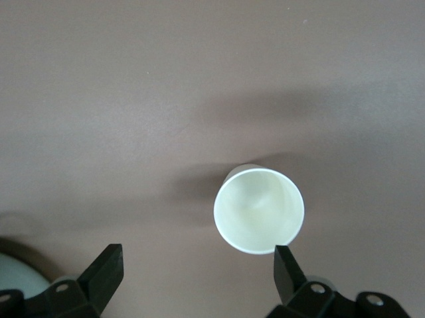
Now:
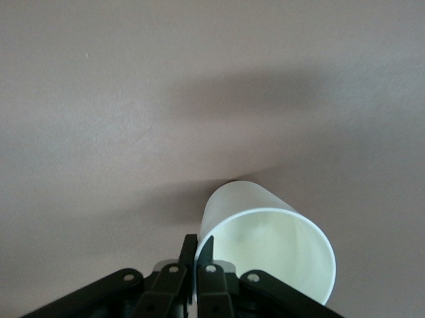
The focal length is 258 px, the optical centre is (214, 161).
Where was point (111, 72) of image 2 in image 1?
[163, 85]
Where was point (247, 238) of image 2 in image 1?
[253, 206]
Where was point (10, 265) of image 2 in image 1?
[83, 219]
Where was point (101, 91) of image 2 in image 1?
[155, 97]
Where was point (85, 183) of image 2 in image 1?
[139, 162]
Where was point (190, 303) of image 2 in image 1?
on the gripper
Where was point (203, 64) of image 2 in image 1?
[227, 81]
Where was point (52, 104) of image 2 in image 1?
[121, 105]
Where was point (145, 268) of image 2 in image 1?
[177, 227]
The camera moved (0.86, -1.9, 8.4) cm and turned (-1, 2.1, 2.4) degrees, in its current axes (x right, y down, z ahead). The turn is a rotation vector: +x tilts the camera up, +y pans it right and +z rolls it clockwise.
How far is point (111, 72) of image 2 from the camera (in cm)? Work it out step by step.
In image 1: (163, 85)
Lens distortion: small
Corrected for the turn = (163, 85) rotated by (1, -2.1, -2.4) degrees = (150, 82)
Parallax in x = 150 − 111 = 39 px
Pixels from centre = 150 − 214 = -64 px
Depth = (focal length × move right − pixels from centre × move ahead) / parallax = (258 × 0.86 − (-64) × 8.4) / 39 = (221.88 − (-537.6)) / 39 = 759.48 / 39 = 19.5 cm
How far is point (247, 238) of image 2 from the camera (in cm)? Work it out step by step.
In image 1: (253, 206)
Lens distortion: small
Corrected for the turn = (253, 206) rotated by (1, -2.1, -2.4) degrees = (245, 200)
Parallax in y = 200 − 238 = -38 px
Pixels from centre = 200 − 161 = 39 px
Depth = (focal length × move down − pixels from centre × move ahead) / parallax = (258 × (-1.9) − 39 × 8.4) / (-38) = (-490.2 − 327.6) / (-38) = -817.8 / (-38) = 21.5 cm
